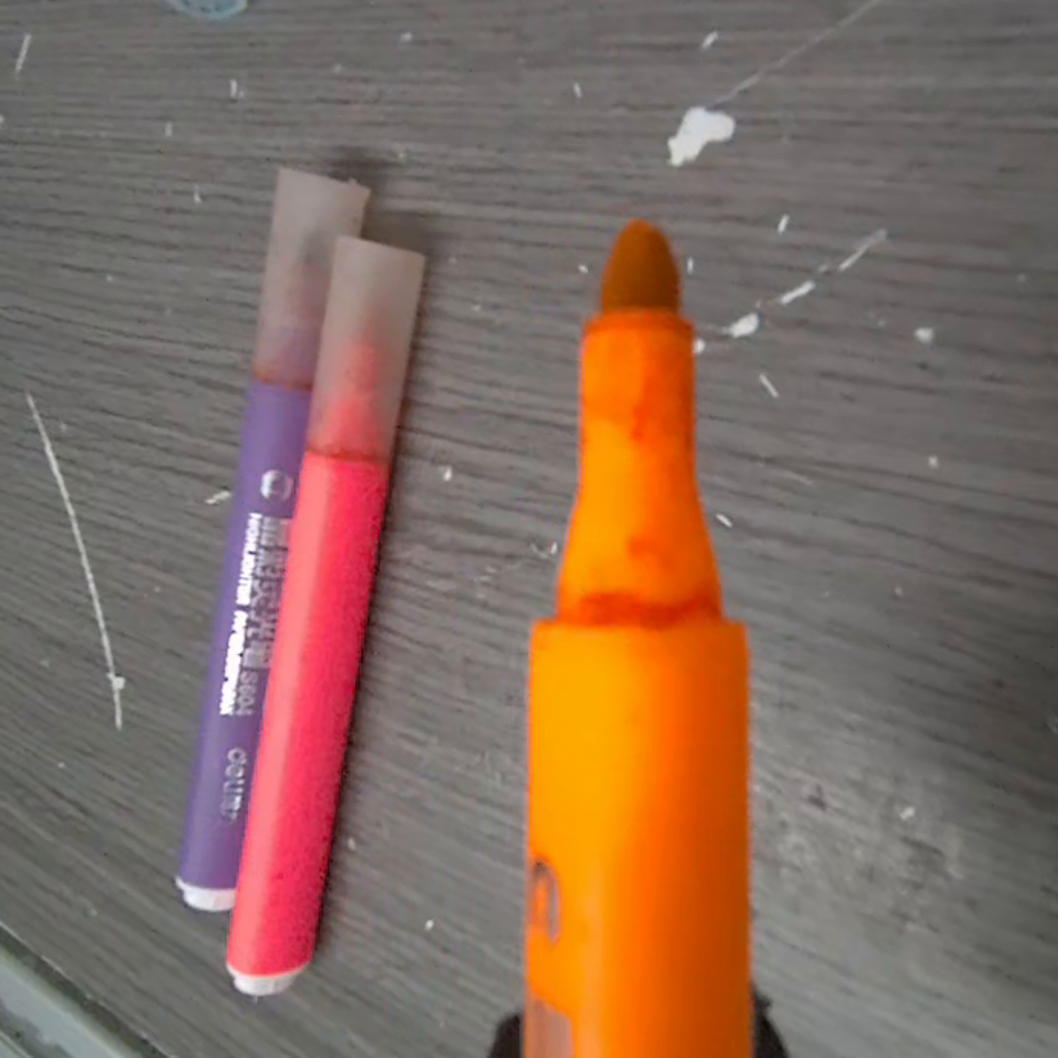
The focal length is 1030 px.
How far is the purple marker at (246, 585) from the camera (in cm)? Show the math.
Real size: about 13.0 cm
Edge pixels: (186, 901), (324, 177)
Size in pixels = sqrt((324 - 186)^2 + (901 - 177)^2) = 737 px
Depth = focal length * real size / size in pixels = 1030 * 13.0 / 737 = 18.2 cm
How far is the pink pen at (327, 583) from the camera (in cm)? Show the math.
Real size: about 13.0 cm
Edge pixels: (262, 994), (381, 246)
Size in pixels = sqrt((381 - 262)^2 + (994 - 246)^2) = 757 px
Depth = focal length * real size / size in pixels = 1030 * 13.0 / 757 = 17.7 cm
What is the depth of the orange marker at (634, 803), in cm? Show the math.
Real size: about 1.3 cm
Edge pixels: (530, 803), (746, 803)
Size in pixels = 746 - 530 = 216 px
Depth = focal length * real size / size in pixels = 1030 * 1.3 / 216 = 6.2 cm
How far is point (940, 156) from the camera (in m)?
0.137
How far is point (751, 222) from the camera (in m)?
0.150
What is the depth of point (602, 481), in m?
0.066
